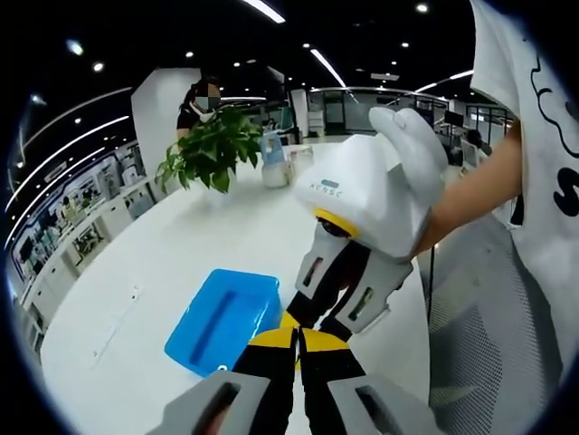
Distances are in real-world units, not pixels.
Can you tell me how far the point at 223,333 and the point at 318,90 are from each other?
236.90 inches

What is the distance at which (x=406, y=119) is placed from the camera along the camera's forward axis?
66 mm

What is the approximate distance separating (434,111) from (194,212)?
617.3 cm

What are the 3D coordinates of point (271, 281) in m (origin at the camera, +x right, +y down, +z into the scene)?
(-0.040, 0.071, 0.275)

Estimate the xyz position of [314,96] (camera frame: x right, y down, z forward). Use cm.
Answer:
(45.2, -402.0, 457.9)

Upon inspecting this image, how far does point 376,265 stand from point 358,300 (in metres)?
0.03

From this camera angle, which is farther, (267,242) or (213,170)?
(213,170)

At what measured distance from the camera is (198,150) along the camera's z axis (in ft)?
1.57

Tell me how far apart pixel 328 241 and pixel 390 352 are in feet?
0.62

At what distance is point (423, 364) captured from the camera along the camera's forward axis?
0.17 meters

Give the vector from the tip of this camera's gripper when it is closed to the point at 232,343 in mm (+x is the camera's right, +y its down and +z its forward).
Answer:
(-104, 106, 124)

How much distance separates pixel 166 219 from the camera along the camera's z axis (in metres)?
0.64

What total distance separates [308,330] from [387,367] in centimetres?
17.3

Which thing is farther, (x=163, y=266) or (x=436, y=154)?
(x=163, y=266)

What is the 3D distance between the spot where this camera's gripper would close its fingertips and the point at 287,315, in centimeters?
4.9

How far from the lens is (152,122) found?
1.88m

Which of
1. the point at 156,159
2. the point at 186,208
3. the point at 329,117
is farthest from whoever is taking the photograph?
the point at 329,117

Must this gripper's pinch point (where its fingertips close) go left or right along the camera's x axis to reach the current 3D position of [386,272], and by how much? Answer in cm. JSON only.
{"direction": "right", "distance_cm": 5.7}

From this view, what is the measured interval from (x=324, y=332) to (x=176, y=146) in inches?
25.97

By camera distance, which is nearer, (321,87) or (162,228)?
(162,228)

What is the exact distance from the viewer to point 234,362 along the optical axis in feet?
0.70

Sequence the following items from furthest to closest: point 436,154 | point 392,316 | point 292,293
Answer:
point 292,293, point 392,316, point 436,154

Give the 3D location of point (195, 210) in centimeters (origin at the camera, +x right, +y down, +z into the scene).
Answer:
(-39.4, -8.5, 65.1)

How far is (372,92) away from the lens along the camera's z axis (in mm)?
4195

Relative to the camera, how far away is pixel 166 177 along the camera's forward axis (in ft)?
1.60

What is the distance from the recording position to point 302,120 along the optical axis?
507.7cm

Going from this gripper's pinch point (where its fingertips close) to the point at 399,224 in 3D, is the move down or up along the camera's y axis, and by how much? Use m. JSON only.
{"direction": "up", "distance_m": 0.063}
